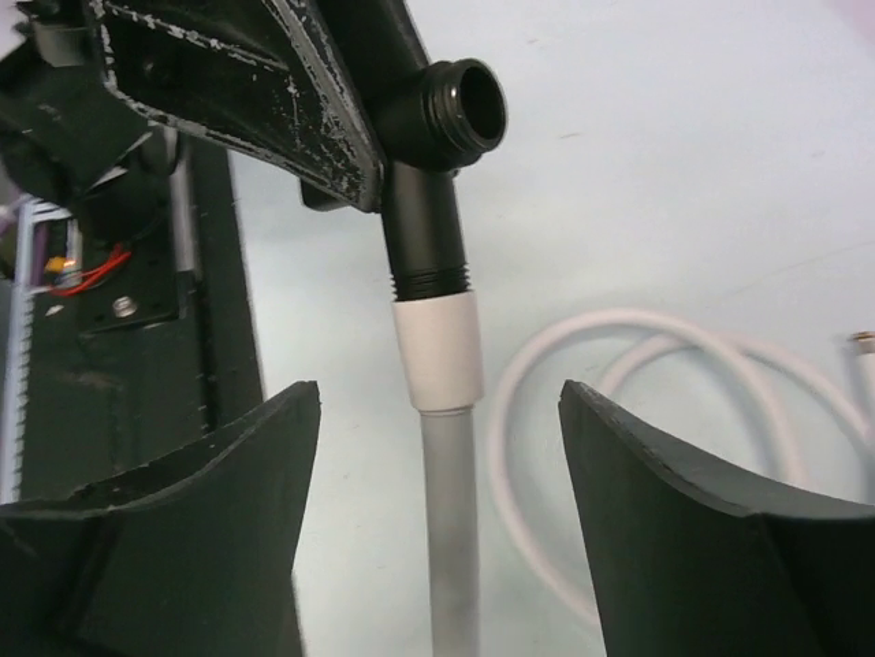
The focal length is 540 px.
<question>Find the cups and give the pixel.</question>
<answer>No cups in view.</answer>
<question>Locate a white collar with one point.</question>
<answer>(440, 348)</answer>
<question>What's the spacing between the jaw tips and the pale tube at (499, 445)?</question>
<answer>About 229 millimeters.</answer>
